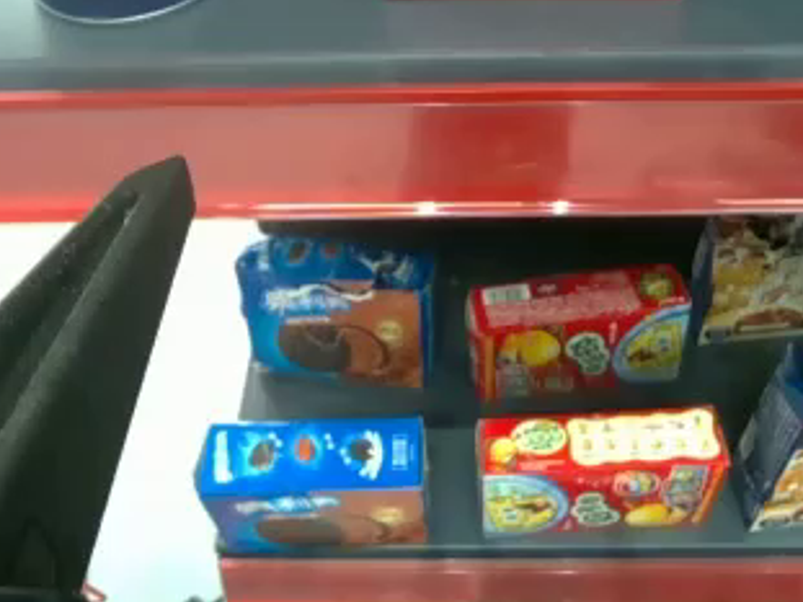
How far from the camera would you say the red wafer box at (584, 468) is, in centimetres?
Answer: approximately 51.7 cm
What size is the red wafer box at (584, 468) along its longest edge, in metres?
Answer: approximately 0.153 m
